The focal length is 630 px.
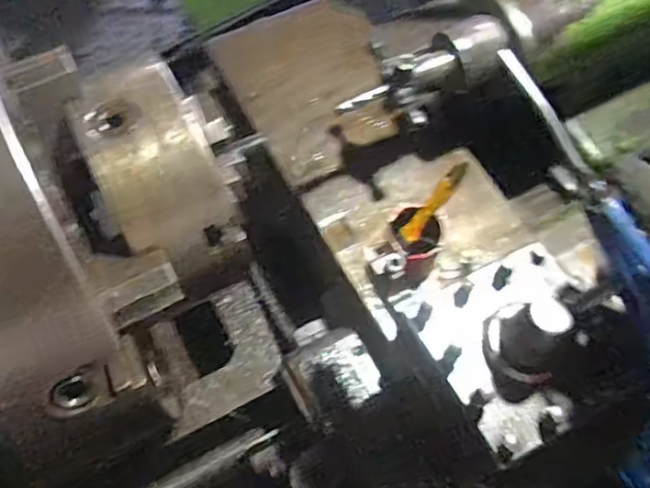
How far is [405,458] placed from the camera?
2.197ft

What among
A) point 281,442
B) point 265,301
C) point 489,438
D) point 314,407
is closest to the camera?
point 489,438

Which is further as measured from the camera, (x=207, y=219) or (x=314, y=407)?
(x=314, y=407)

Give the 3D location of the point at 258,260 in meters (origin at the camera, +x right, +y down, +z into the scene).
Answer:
(-0.092, 0.022, 0.866)

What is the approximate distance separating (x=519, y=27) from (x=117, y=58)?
1.41 metres

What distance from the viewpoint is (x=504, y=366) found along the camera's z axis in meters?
0.48

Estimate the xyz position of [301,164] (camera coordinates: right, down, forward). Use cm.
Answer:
(-2.8, -9.6, 76.3)

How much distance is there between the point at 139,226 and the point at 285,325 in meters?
0.41

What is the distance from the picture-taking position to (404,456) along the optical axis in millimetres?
670

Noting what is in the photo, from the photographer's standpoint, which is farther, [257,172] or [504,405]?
[257,172]

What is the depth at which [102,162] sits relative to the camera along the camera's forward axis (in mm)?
473

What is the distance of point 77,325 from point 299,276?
0.47m

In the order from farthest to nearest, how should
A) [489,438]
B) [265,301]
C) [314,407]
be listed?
[265,301], [314,407], [489,438]

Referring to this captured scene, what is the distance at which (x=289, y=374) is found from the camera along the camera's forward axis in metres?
0.70

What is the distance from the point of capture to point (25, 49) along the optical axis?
65.45 inches

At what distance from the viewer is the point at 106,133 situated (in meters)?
0.48

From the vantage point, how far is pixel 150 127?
480mm

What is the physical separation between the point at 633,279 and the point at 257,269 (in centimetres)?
54.6

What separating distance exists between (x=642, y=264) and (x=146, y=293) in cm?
34.0

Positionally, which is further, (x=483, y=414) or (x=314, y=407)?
(x=314, y=407)

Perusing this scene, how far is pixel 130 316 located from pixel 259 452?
37.3cm

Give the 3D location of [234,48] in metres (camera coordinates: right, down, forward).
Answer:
(-0.125, -0.272, 0.872)

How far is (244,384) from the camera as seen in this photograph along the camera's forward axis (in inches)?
34.04
